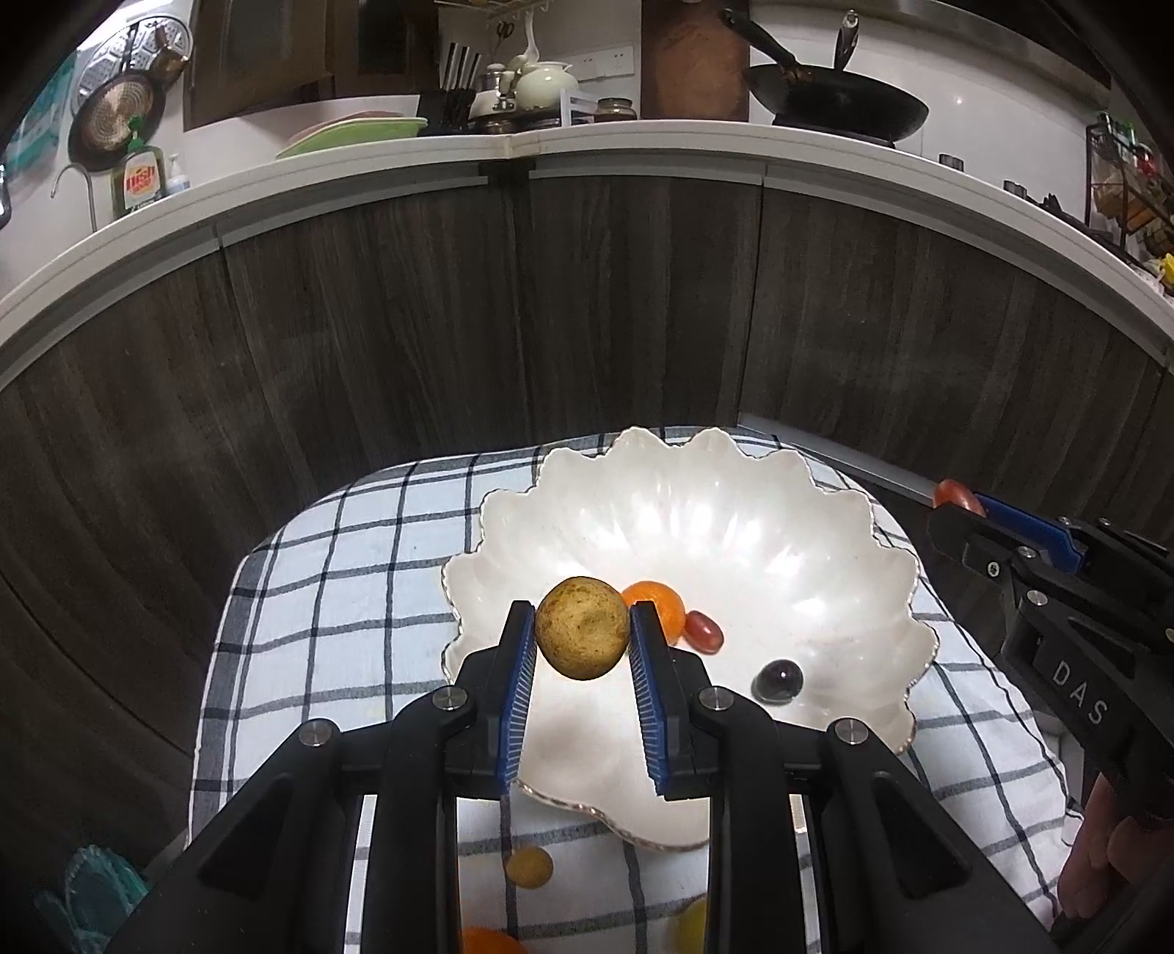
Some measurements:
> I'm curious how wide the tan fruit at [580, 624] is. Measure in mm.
23 mm
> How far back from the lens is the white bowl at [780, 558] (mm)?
311 mm
